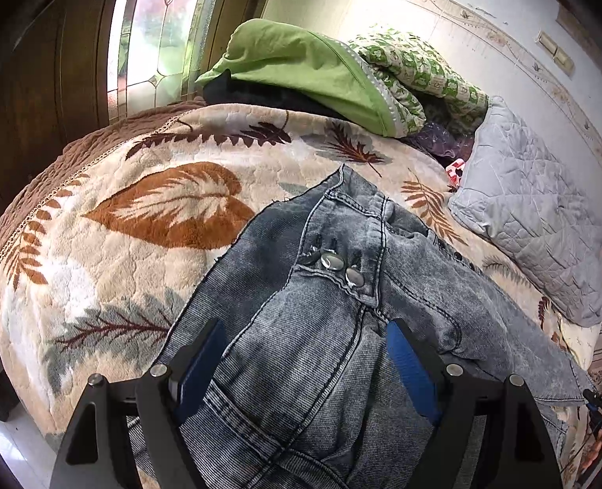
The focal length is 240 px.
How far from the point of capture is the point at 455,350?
6.02 inches

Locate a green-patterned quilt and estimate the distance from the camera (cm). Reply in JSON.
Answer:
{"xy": [415, 73], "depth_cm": 36.2}

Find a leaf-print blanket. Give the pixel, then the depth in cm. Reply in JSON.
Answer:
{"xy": [156, 207], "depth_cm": 17.8}

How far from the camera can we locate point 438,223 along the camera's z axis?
340 millimetres

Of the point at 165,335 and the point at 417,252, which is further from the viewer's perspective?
the point at 417,252

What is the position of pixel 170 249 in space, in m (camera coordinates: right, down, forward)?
(-0.099, 0.002, 0.164)

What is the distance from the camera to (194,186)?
0.205m

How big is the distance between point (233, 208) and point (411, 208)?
0.816ft

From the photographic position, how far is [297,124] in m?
0.341

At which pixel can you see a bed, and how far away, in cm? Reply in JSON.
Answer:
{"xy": [109, 261], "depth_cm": 13.9}

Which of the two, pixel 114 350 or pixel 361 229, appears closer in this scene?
pixel 114 350

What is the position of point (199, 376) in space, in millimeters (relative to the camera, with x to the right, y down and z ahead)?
(-38, 48, 73)

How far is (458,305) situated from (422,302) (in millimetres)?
35

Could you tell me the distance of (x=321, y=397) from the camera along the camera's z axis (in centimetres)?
11.2

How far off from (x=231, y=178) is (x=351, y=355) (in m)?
0.198

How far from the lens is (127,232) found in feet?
0.516

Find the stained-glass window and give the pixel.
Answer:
(156, 46)

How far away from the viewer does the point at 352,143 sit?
400 mm

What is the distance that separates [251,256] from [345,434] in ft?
0.447

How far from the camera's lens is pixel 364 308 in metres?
0.154

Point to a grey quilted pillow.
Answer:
(542, 230)

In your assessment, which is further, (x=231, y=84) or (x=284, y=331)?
(x=231, y=84)
